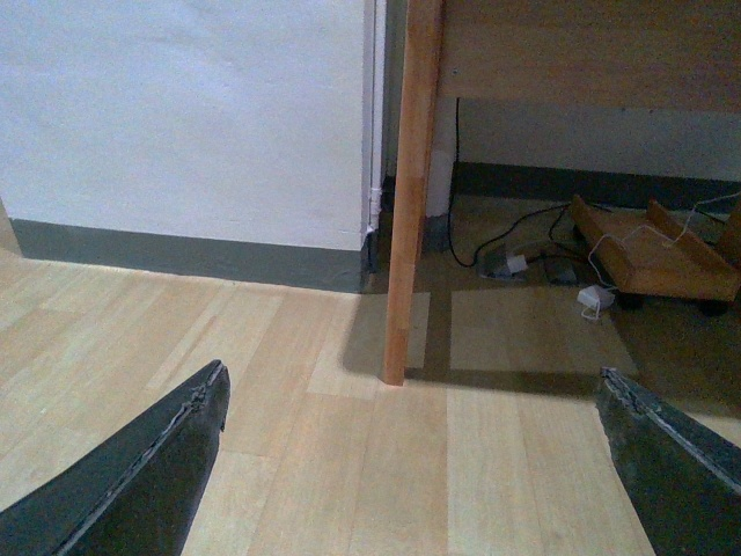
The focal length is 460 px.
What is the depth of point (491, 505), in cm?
62.6
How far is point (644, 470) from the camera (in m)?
0.085
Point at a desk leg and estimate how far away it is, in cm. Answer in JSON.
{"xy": [405, 232], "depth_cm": 67.5}
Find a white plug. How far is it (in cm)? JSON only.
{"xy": [596, 297], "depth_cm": 103.1}
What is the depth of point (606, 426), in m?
0.096
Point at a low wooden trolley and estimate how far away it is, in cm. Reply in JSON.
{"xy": [660, 261], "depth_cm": 102.9}
